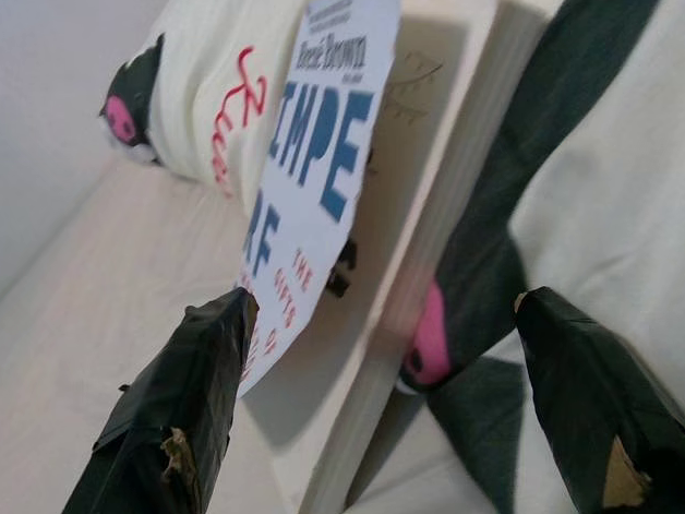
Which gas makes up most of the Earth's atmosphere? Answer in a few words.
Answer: Nitrogen
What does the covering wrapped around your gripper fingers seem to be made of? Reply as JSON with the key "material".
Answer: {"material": "black tape"}
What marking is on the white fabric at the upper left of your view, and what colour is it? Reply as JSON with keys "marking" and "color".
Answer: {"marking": "cursive-style lettering", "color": "red"}
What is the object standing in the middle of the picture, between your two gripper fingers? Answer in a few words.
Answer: A paperback book
Between the surface at <624, 487> and the book at pixel <323, 182>, how much farther out is the latter, in mm? Leave out the unit.
Answer: 86
